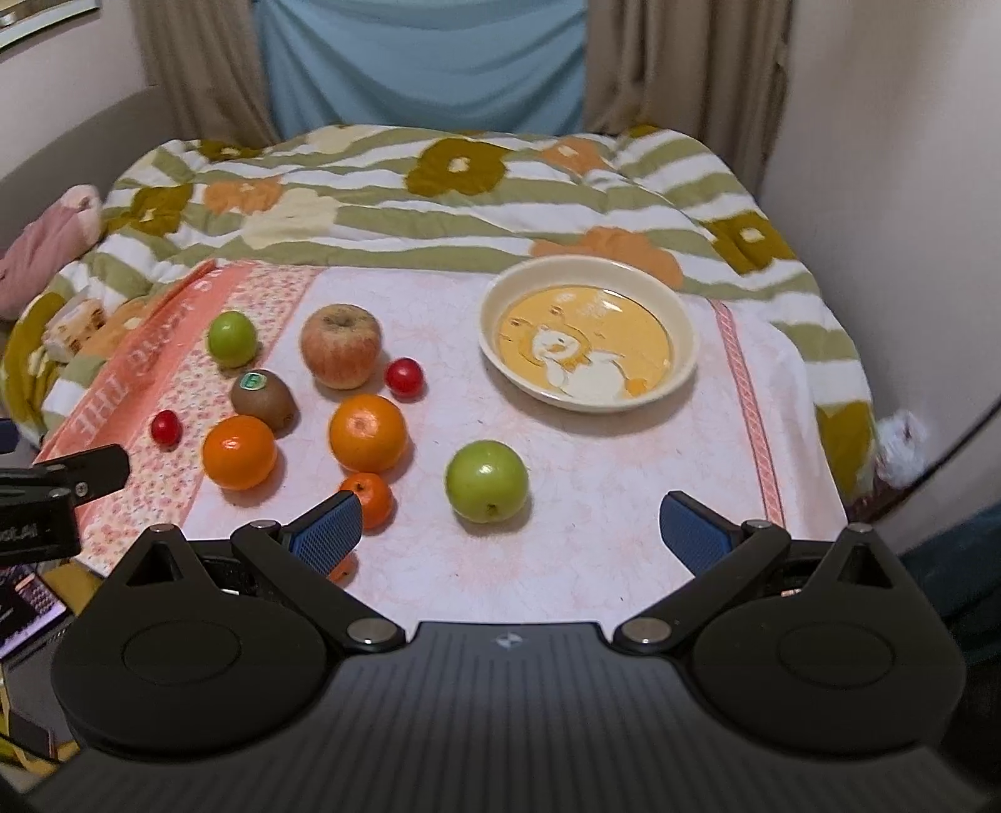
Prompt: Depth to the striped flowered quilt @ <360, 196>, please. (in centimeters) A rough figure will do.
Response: 99

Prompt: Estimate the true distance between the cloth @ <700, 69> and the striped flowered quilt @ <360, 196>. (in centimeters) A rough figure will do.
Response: 102

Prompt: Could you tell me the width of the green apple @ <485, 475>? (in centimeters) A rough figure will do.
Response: 5

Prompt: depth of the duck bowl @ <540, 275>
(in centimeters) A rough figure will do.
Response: 47

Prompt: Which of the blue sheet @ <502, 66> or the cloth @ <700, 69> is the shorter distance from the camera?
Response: cloth

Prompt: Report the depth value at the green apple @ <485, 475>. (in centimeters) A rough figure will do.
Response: 29

